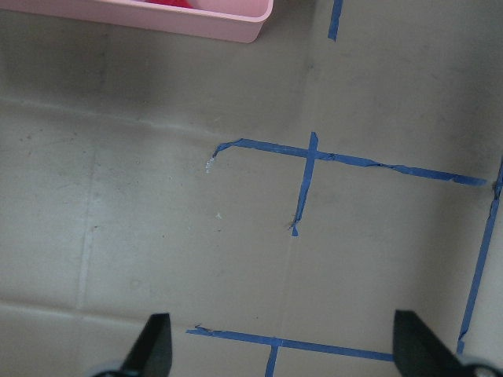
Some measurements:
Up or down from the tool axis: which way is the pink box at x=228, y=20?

up

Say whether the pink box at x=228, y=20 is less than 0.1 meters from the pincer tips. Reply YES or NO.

NO

